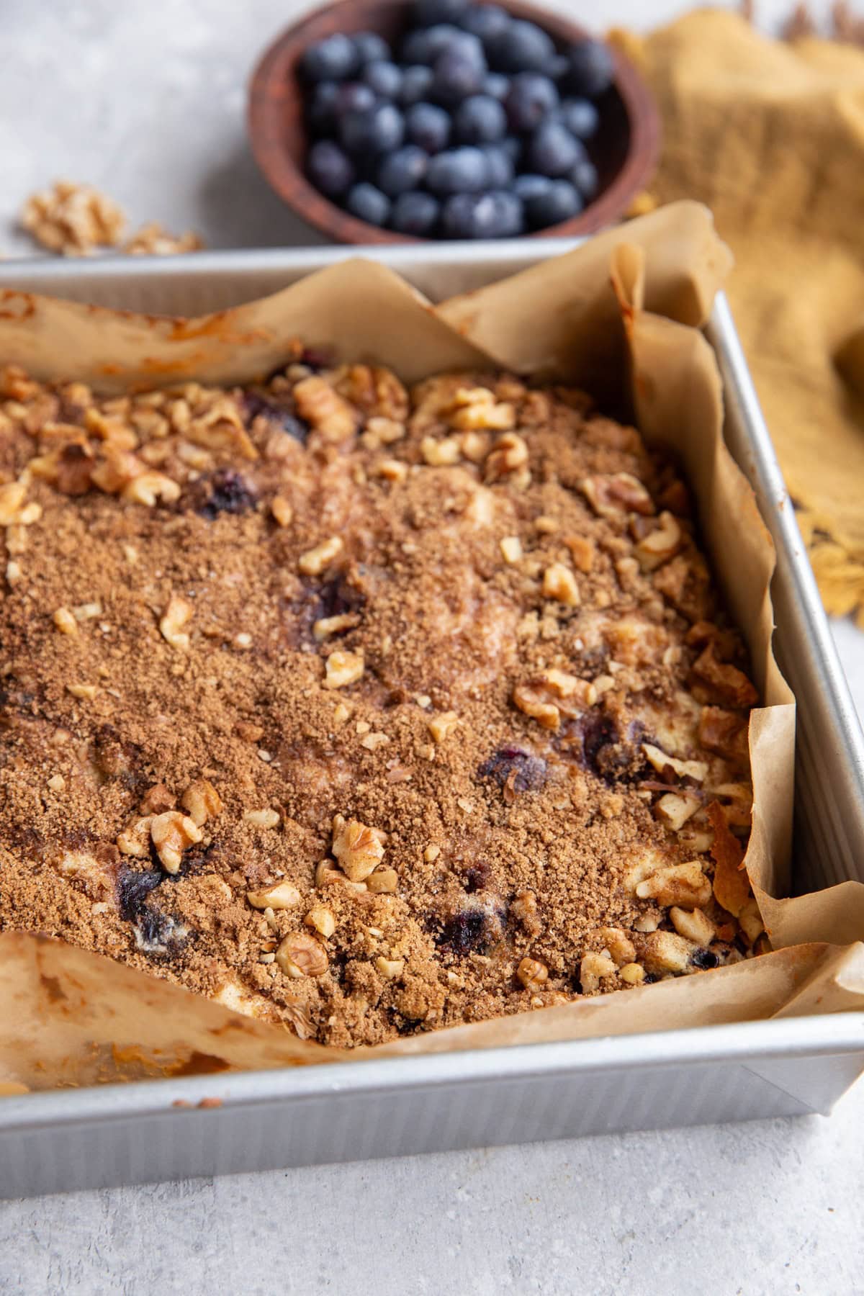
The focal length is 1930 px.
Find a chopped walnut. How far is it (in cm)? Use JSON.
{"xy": [73, 219], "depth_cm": 55.0}
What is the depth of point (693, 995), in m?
0.403
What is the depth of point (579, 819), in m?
0.433
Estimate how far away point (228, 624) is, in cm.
45.3
